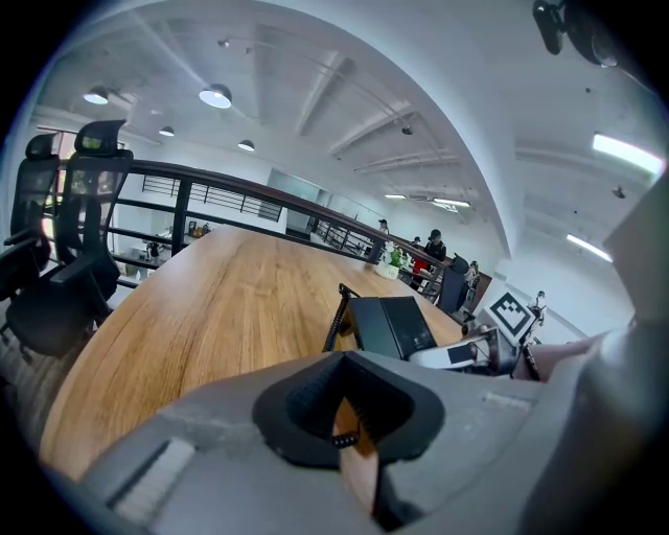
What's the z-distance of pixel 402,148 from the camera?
approximately 3.54 m
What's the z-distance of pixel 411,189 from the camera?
approximately 5.12 m
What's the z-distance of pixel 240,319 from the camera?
approximately 0.23 m
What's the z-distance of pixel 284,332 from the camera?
approximately 0.24 m
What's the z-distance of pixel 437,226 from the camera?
approximately 4.75 m
